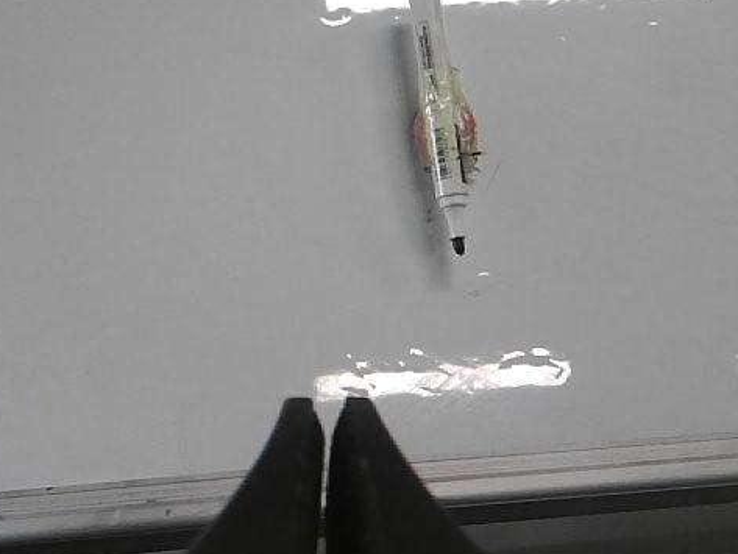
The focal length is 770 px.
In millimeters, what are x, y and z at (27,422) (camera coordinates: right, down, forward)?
(-141, 60, 316)

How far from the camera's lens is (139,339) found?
1.077 feet

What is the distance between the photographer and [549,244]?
14.16 inches

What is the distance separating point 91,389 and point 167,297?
4.9 centimetres

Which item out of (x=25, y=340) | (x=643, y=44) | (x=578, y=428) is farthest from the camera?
(x=643, y=44)

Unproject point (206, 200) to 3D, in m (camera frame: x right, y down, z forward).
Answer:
(-0.074, -0.035, 0.345)

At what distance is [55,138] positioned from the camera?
1.126ft

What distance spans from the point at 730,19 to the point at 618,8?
2.28 inches

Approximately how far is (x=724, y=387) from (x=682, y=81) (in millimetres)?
148

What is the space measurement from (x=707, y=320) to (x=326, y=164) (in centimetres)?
18.7

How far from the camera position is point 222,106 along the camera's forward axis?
35.6cm

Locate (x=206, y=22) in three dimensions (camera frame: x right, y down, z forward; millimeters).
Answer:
(-79, -123, 364)

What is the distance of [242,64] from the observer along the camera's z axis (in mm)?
362

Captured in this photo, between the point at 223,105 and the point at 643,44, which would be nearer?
the point at 223,105

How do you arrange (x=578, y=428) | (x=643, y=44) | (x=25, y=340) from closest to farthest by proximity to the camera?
(x=25, y=340) < (x=578, y=428) < (x=643, y=44)

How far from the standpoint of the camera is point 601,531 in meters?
0.35

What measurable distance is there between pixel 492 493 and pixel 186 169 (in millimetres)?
194

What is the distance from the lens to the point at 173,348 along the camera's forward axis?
32.9 centimetres

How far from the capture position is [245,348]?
0.33 metres

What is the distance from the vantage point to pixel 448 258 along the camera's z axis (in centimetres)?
35.2

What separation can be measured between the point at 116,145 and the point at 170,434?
132 millimetres

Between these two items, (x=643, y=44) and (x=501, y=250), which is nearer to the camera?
(x=501, y=250)

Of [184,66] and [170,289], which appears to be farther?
[184,66]
